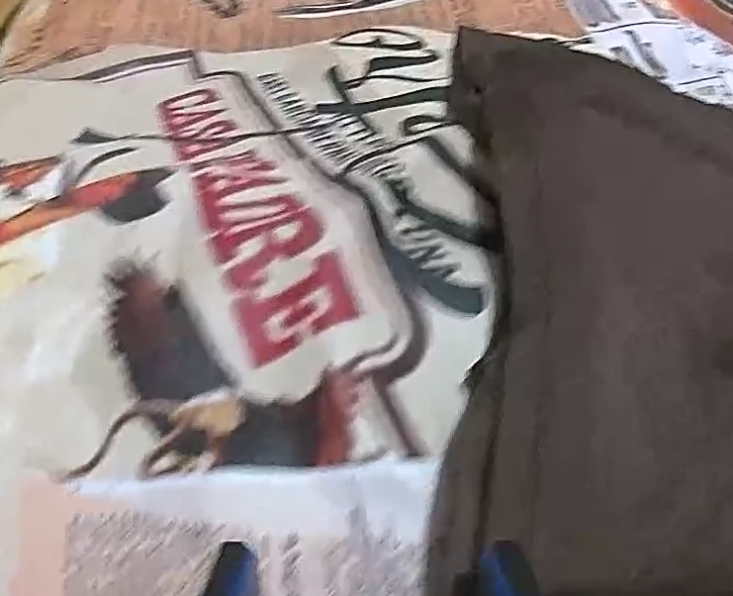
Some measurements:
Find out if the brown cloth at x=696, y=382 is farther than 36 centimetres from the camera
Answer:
Nope.
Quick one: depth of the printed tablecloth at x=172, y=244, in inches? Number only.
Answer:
8.3
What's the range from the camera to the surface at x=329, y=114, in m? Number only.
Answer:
0.318
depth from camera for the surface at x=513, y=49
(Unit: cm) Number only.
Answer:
29.0
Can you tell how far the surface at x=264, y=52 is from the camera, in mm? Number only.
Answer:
391
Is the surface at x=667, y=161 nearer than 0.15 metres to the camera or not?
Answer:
Nope.
